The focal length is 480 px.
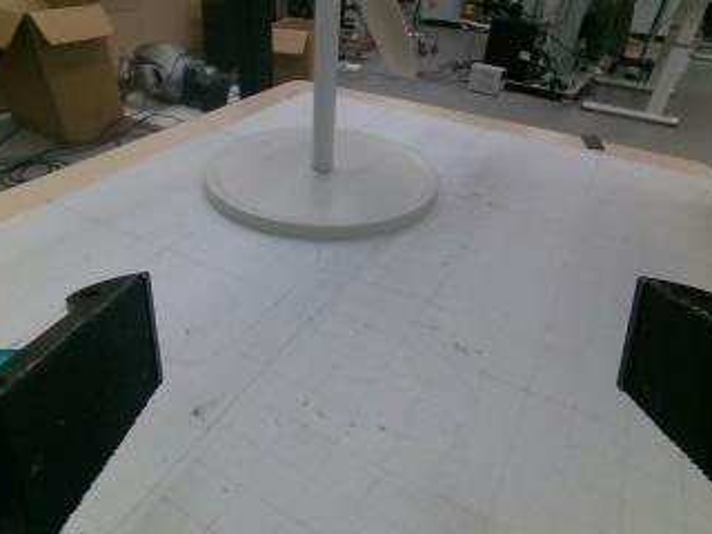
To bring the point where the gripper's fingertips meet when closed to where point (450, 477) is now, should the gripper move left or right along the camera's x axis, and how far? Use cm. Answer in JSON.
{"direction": "right", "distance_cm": 3.4}

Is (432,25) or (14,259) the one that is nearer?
(14,259)

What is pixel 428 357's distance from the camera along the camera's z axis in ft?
0.891

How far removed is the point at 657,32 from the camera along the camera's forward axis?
357.7cm

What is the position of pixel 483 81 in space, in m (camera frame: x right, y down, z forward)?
(0.837, -1.221, 3.181)

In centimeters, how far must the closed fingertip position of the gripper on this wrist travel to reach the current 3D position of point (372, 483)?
12.5

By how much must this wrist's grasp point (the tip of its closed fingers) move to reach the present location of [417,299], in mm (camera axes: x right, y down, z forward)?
(33, 15, 203)

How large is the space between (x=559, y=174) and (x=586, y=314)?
0.236 m

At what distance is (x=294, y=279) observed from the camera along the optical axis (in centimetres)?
32.5

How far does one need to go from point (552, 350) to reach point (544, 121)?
2806mm

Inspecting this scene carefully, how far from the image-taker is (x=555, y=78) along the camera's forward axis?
3144 millimetres

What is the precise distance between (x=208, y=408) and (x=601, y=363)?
0.216 metres

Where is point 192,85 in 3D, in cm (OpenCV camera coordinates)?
(-85.0, -94.2, 245.9)

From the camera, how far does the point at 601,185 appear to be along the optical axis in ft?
1.601

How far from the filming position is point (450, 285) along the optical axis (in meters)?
0.331

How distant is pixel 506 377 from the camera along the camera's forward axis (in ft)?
0.864

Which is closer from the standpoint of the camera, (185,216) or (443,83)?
(185,216)

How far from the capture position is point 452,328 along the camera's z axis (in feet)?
0.965

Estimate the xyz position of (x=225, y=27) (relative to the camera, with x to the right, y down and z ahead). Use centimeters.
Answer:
(-79.3, -145.6, 288.3)

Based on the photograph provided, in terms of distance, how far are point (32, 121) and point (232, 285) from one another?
2.323 m

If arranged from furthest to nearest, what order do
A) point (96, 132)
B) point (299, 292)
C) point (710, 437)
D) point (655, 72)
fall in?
point (655, 72) → point (96, 132) → point (299, 292) → point (710, 437)

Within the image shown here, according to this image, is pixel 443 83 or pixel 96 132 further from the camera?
pixel 443 83

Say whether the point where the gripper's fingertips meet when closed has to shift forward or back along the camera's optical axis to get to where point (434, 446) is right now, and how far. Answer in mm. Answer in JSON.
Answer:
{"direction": "forward", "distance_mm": 110}

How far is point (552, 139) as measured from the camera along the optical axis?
627 millimetres

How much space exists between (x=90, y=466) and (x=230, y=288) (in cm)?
24.8

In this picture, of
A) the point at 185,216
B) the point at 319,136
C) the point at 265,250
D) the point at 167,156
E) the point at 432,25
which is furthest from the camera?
the point at 432,25

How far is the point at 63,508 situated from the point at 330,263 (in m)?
0.286
